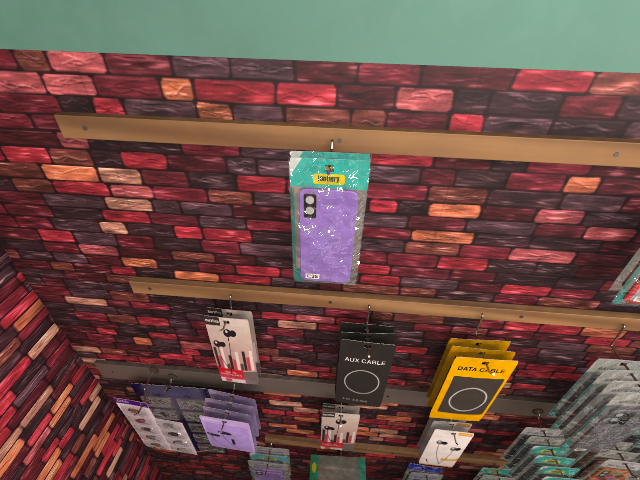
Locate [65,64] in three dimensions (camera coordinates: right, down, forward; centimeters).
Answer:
(-34.3, -23.6, 45.2)

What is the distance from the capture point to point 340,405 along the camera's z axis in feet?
2.851

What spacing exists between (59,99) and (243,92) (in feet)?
0.890

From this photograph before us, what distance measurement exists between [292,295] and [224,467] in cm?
105.6

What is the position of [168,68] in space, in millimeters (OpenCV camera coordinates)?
(-201, -227, 444)

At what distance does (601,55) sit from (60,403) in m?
1.250

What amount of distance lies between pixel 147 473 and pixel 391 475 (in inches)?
36.36

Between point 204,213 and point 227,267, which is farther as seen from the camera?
point 227,267

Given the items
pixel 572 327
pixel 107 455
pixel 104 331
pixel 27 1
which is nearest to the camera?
pixel 27 1

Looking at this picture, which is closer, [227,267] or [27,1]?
[27,1]

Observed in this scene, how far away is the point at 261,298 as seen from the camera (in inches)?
26.68

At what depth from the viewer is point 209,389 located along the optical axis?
2.853 ft

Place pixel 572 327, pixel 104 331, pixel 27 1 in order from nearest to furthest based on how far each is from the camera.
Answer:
pixel 27 1, pixel 572 327, pixel 104 331

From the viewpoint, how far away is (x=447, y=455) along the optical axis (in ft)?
2.874

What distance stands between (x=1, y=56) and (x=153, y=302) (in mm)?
483

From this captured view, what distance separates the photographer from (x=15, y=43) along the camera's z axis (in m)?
0.441

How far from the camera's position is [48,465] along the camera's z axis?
0.819 m

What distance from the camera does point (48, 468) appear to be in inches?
32.25

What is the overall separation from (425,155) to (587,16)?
0.222 meters

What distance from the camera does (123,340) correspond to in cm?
83.6

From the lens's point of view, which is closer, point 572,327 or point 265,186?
point 265,186

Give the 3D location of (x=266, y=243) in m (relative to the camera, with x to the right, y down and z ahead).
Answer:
(-0.097, 0.006, 0.611)

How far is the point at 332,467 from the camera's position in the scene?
1.032 metres
